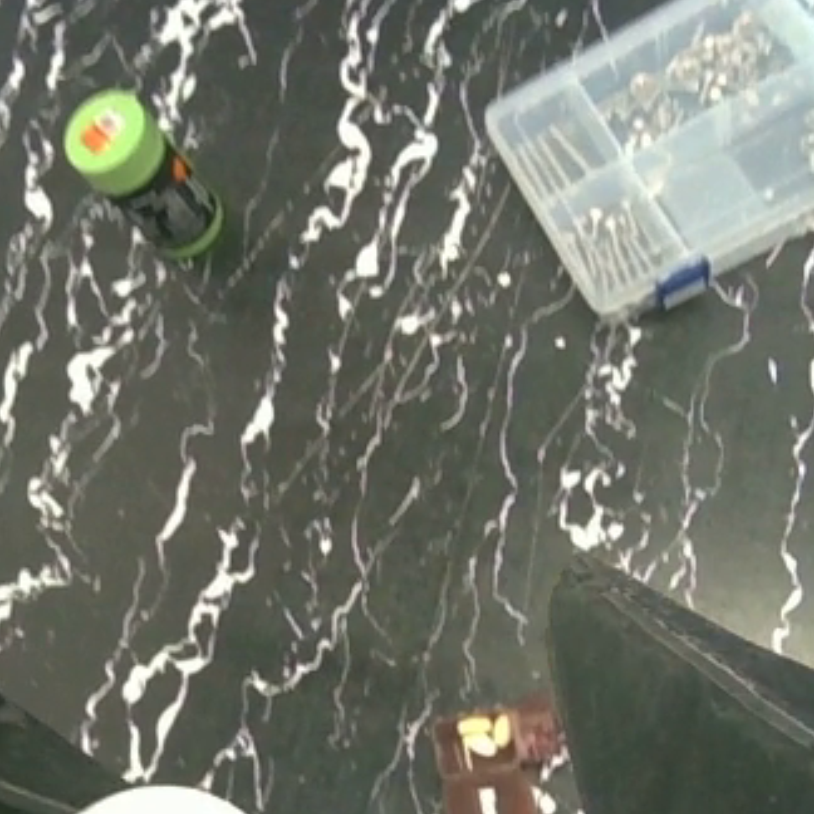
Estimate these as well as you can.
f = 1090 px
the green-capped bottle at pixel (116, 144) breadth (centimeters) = 4
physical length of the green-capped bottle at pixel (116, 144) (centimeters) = 11
